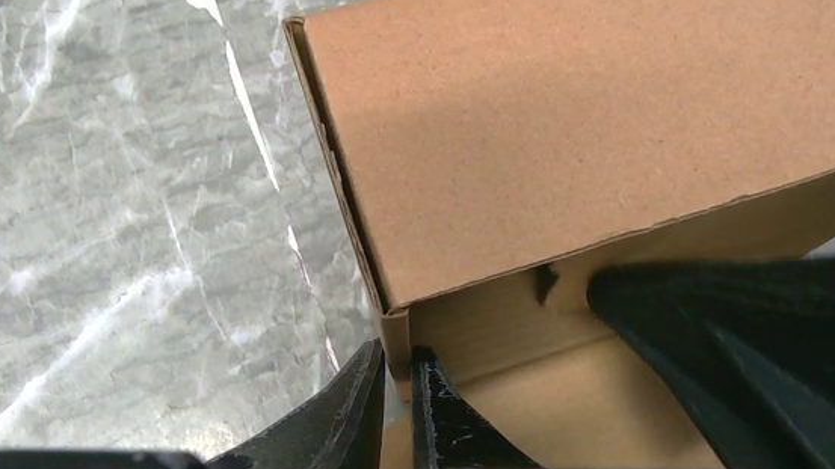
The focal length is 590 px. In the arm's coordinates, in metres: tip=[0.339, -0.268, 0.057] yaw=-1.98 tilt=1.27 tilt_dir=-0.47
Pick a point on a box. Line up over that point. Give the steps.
Box: at (668, 89)
Where the gripper would land: (398, 359)
Offset right in the image ~ 0.035 m
Offset up in the image ~ 0.033 m
Image right, in the arm's axes = (cos(yaw), sin(yaw)) = (cos(-1.98), sin(-1.98)) = (-0.398, -0.917)
Image up, in the arm's axes = (-sin(yaw), cos(yaw)) = (0.917, -0.398)
Move = offset right * image right + offset up * image up = 0.035 * (-0.398, -0.917) + 0.033 * (0.917, -0.398) = (0.016, -0.045) m
New position = tip + move = (0.339, -0.268) + (0.016, -0.045) = (0.355, -0.313) m
Distance to move = sqrt(0.016**2 + (-0.045)**2) = 0.048 m
Lined up before the move (within 0.02 m)? 0.048 >= 0.02, so no
